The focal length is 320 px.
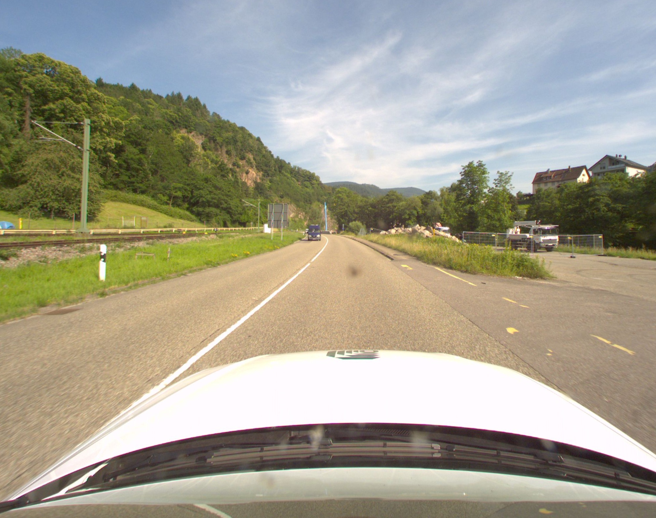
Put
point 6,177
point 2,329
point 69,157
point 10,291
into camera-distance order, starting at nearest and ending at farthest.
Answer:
point 2,329
point 10,291
point 69,157
point 6,177

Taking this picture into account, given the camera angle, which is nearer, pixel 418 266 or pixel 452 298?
pixel 452 298

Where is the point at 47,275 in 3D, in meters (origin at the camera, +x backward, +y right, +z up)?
(-10.45, -8.58, -0.45)

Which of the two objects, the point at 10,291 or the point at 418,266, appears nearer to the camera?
the point at 10,291

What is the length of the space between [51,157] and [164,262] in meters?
41.8

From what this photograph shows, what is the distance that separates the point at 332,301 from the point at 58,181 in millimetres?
51082

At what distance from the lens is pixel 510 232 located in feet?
131

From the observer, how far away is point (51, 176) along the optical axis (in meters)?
42.5

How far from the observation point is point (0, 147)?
142 feet

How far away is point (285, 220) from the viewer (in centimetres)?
3995

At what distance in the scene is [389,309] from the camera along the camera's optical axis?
20.4ft

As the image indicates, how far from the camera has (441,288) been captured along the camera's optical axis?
817 centimetres

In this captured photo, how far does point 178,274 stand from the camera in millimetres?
12044

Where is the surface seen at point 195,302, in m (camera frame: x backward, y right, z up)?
(-7.59, -3.00, -0.95)

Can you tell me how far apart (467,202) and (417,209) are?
1677cm

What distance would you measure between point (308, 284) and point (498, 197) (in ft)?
155

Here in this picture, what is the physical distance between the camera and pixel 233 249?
865 inches

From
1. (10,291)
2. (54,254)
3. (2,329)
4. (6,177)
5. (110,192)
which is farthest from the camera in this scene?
(110,192)

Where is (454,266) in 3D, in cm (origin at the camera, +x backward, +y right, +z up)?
(-1266, 516, -28)

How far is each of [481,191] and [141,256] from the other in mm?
53166

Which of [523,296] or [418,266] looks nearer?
[523,296]

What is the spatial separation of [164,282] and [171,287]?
1.11 meters

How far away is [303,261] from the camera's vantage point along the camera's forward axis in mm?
16671
